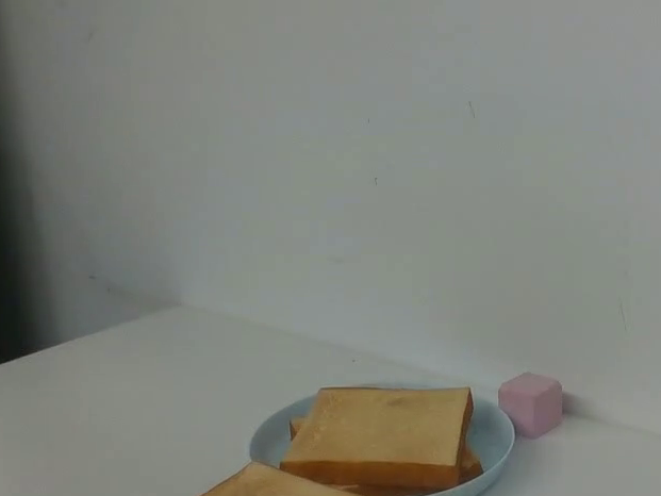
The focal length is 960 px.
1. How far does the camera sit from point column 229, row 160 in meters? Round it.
0.94 metres
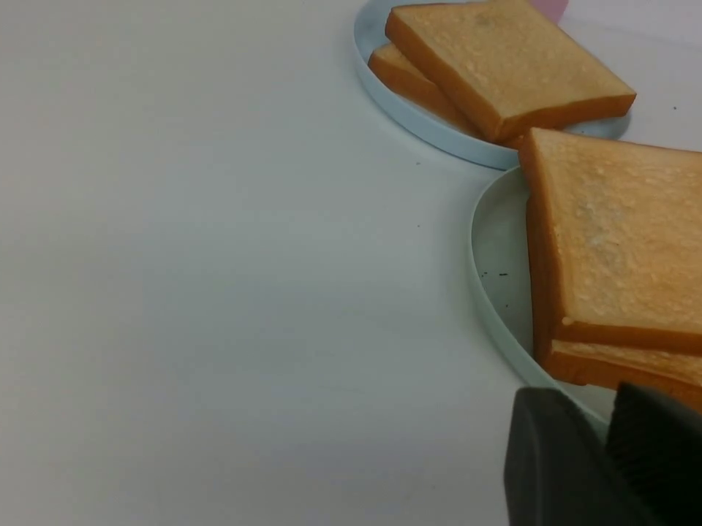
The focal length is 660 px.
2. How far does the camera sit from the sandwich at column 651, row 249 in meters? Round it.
0.28 metres
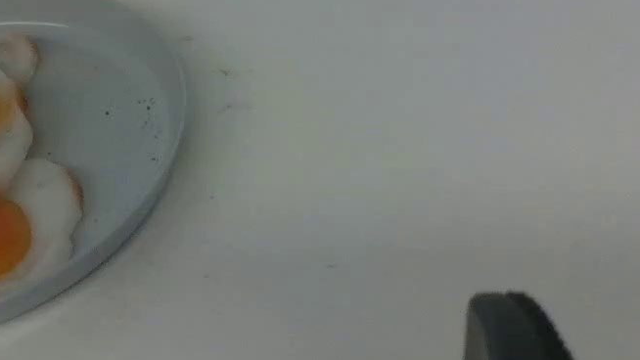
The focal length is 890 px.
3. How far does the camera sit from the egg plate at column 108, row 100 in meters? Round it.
0.35 metres
